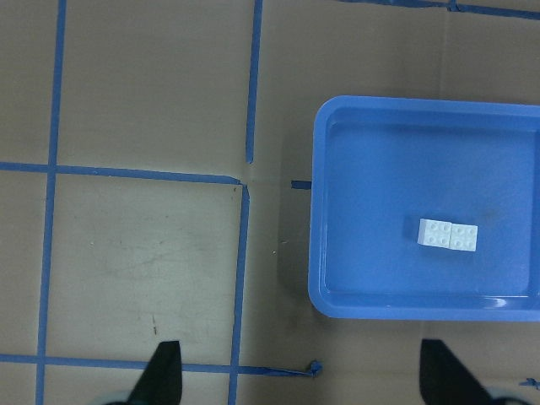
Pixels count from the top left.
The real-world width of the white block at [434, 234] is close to 1.5 in.
